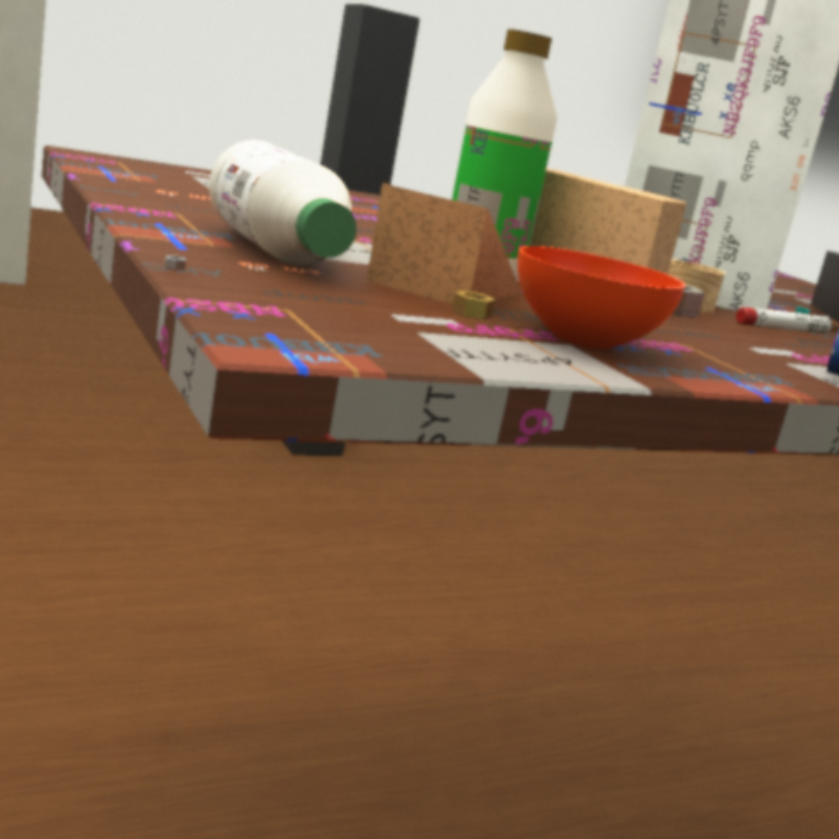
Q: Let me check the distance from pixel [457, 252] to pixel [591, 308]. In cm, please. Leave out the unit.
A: 9.7
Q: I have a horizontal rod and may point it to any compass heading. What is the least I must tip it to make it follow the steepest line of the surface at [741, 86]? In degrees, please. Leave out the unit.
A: 90
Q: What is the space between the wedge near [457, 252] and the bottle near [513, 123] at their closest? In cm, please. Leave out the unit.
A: 1.5
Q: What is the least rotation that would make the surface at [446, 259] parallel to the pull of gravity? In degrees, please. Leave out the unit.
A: 0
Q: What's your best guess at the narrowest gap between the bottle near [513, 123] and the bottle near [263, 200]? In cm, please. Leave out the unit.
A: 9.6
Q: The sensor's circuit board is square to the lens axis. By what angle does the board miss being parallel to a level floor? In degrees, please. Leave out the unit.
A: 73
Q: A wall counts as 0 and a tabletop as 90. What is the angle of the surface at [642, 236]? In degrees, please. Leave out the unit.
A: 0
